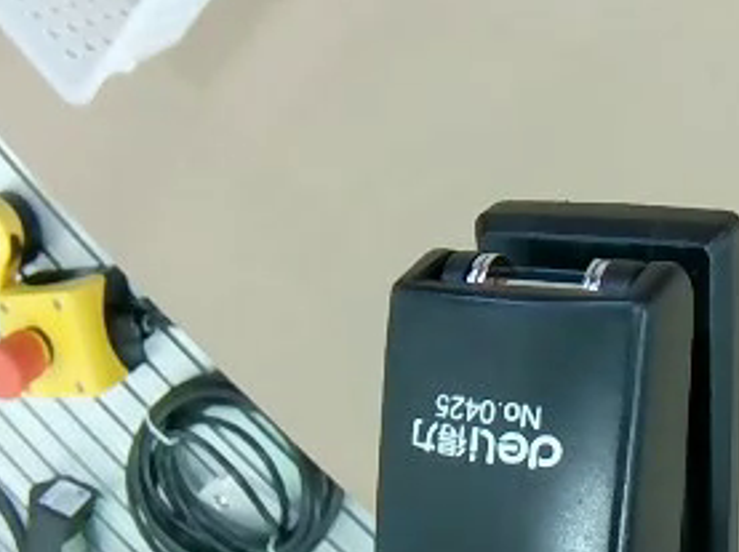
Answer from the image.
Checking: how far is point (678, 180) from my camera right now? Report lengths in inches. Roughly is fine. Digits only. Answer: 14
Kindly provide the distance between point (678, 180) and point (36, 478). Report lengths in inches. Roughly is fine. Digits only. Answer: 23
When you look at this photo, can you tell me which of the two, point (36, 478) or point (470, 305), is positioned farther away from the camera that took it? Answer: point (36, 478)
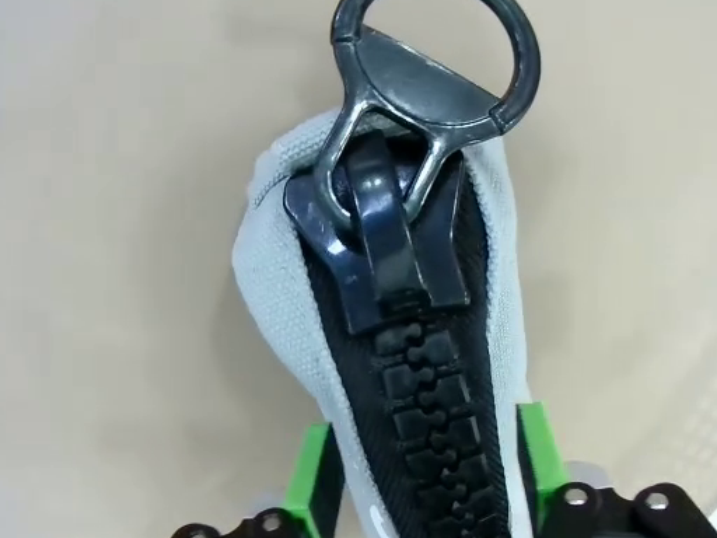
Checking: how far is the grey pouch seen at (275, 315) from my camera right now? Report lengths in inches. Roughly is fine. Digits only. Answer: 4
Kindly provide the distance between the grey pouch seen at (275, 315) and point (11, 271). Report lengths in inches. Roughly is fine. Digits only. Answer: 5
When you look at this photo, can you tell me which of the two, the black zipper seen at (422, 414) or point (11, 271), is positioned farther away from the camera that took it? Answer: point (11, 271)
